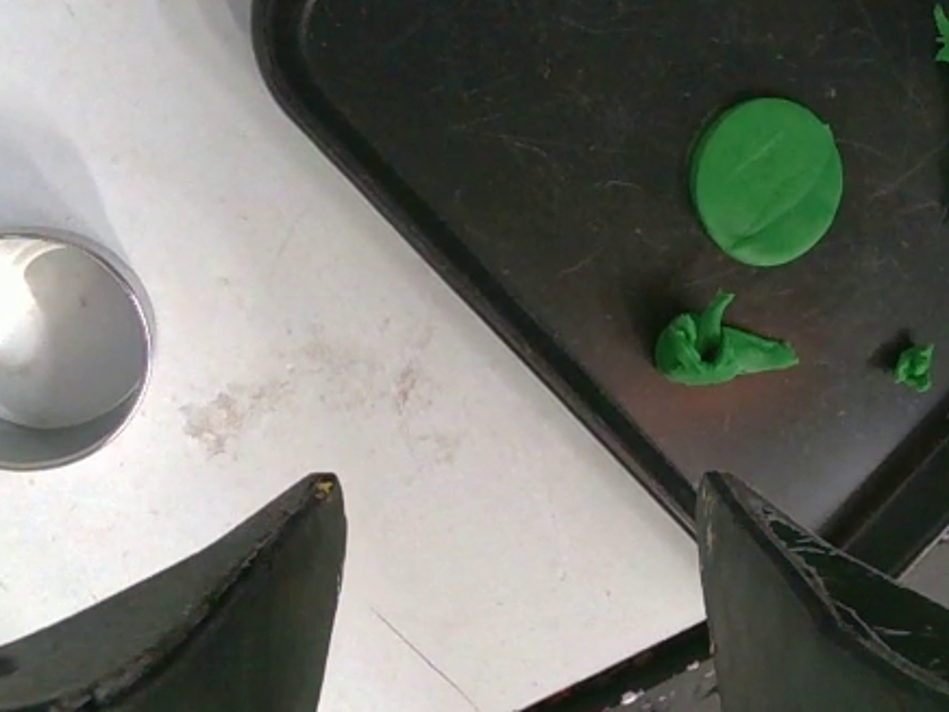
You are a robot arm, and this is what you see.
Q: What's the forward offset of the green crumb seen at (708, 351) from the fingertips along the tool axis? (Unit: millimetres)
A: approximately 152 mm
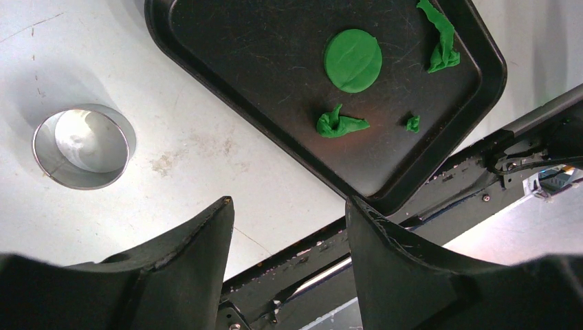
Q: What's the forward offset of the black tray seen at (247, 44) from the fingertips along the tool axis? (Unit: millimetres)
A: approximately 184 mm
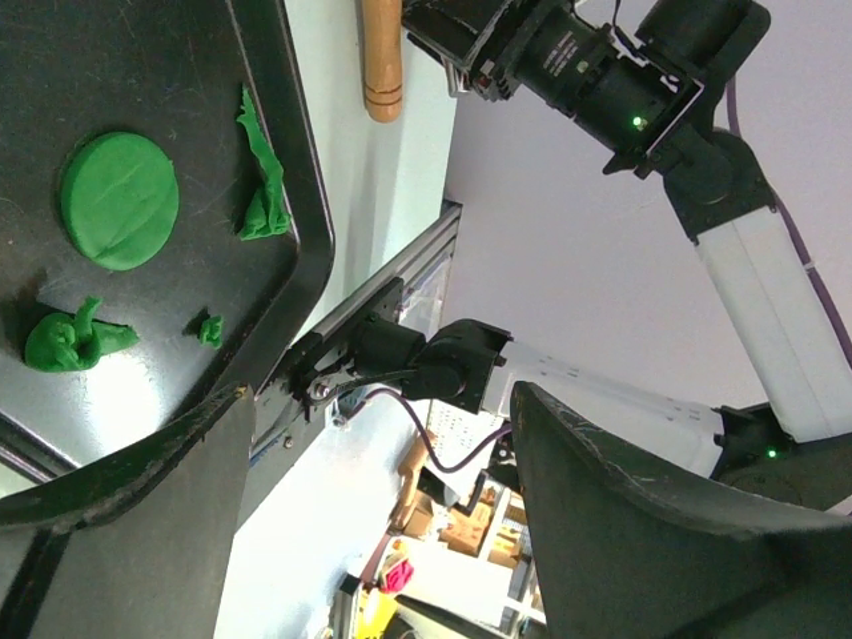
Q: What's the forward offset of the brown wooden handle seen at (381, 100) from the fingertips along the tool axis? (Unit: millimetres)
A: approximately 332 mm
